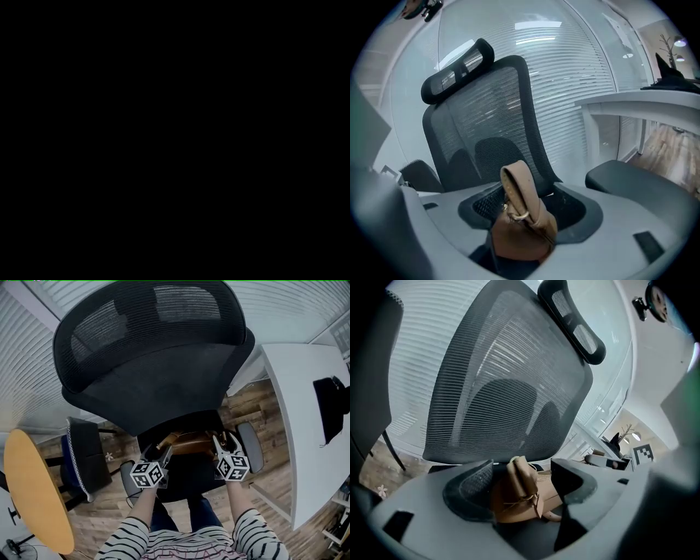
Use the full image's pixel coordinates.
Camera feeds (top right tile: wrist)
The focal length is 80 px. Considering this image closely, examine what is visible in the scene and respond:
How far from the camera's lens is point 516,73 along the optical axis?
0.24 meters

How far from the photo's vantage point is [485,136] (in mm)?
248

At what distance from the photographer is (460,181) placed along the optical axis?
0.24 m

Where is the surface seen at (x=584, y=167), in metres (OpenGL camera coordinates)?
(0.408, -0.181, -0.486)

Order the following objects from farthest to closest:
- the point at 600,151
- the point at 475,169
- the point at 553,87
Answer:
the point at 600,151 → the point at 553,87 → the point at 475,169

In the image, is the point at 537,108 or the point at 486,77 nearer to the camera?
the point at 486,77

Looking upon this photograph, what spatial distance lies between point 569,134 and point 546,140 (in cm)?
13.3

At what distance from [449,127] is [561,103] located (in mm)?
513

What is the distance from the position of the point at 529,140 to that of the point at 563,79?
37.4cm

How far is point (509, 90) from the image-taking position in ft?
0.81

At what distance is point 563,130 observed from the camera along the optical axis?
0.41 meters

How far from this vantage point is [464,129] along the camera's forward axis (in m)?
0.25

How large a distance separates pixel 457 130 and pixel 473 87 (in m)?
0.17

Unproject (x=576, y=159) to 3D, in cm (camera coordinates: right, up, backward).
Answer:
(32.0, -11.7, -46.7)

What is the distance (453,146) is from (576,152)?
608mm

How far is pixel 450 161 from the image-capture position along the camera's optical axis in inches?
9.76

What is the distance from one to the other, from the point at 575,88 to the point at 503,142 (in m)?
0.44

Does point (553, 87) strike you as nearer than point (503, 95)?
No

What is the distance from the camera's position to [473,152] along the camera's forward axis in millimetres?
244

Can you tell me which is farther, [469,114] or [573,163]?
[573,163]

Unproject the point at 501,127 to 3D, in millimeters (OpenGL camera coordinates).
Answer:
(-74, 41, -249)

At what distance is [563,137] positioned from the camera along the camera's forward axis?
0.42 meters

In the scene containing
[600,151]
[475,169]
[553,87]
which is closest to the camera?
[475,169]
